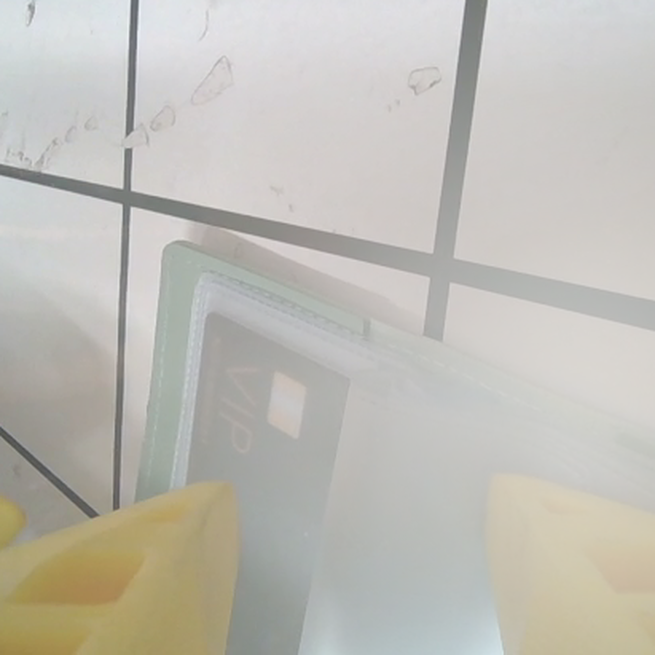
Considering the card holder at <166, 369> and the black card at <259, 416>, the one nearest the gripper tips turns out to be the black card.
